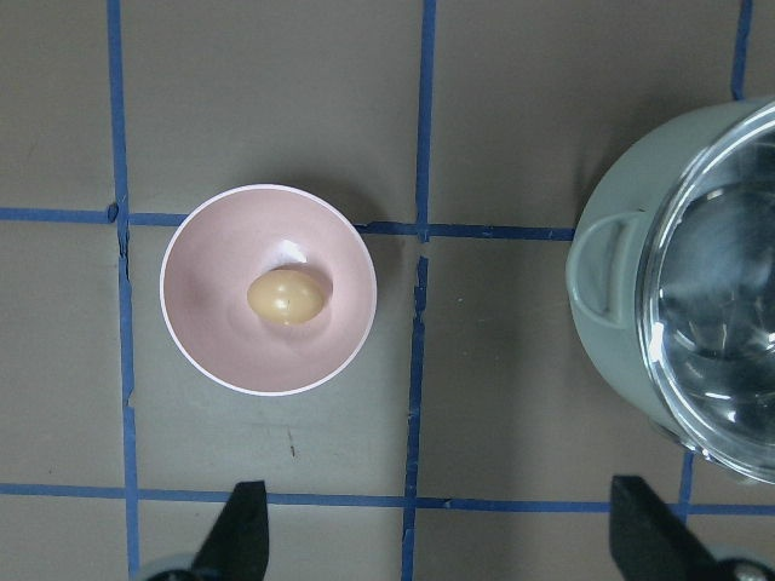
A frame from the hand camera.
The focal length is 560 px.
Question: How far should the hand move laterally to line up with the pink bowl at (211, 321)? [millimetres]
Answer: Roughly 152 millimetres to the left for the pink bowl at (211, 321).

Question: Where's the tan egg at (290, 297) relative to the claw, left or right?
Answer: For the tan egg at (290, 297), it's left.

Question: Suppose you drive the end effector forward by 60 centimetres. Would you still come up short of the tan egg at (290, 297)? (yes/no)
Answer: No

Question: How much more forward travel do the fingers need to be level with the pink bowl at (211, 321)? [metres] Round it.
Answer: Still 0.27 metres.

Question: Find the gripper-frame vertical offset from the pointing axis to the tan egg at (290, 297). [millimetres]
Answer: The gripper's vertical error to the tan egg at (290, 297), expressed in its own frame, is 25 millimetres up.

